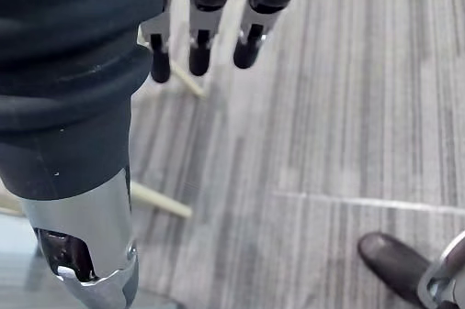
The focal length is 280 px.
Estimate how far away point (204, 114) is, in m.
0.791
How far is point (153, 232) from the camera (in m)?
0.724
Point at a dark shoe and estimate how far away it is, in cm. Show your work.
Location: (392, 259)
Edge pixels: (388, 286), (415, 250)
Size in pixels = sqrt((415 - 388)**2 + (286 - 250)**2) = 45 px
Actual size ~ 7.1 cm
Depth = focal length * actual size / size in pixels = 280 * 7.1 / 45 = 44.2 cm
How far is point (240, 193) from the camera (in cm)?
63.4
